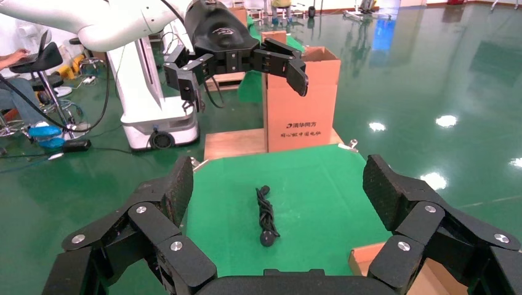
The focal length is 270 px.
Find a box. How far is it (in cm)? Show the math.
Pixel: (298, 115)
Edge pixels: (263, 100), (335, 98)
Apparent size = sqrt((335 - 263)**2 + (100 - 98)**2) = 72 px
Real size ~ 38.8 cm
Depth = focal length * real size / apparent size = 270 * 38.8 / 72 = 145.5 cm
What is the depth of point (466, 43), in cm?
385.1
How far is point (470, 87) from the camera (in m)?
2.684
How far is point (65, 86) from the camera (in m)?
3.201
